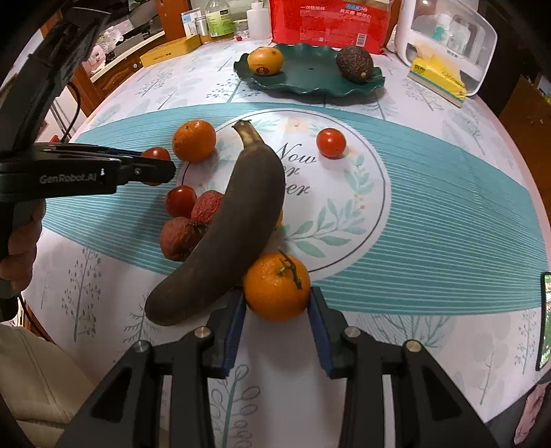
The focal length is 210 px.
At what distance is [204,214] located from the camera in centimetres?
14.0

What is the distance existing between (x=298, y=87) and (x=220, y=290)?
10.99 inches

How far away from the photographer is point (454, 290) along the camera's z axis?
0.433 ft

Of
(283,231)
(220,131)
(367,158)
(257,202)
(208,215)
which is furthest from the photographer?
(220,131)

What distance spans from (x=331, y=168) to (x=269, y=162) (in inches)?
3.63

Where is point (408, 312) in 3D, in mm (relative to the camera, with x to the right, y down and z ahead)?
(101, 57, 131)

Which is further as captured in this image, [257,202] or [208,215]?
[208,215]

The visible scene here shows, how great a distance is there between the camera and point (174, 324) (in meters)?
0.136

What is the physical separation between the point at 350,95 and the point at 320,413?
35.8cm

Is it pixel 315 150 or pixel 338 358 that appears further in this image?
pixel 315 150

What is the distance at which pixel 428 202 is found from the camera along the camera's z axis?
166 mm

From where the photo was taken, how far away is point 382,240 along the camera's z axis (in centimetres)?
15.5

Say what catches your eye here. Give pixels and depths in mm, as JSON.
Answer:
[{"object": "dark avocado", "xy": [355, 64], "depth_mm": 214}, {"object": "lettering", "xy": [297, 189], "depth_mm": 176}, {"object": "stemmed orange", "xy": [277, 286], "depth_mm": 102}, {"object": "lychees", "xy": [207, 208], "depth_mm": 141}, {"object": "yellow-orange fruit", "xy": [265, 61], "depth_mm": 228}, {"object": "green scalloped plate", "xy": [309, 81], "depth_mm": 246}]

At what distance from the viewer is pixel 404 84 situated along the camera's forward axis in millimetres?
268

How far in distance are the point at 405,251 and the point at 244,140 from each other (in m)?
0.147

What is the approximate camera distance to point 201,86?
0.890 feet

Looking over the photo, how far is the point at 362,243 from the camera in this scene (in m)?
0.154

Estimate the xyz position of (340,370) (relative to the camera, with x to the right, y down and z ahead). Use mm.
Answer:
(24, 49, 63)
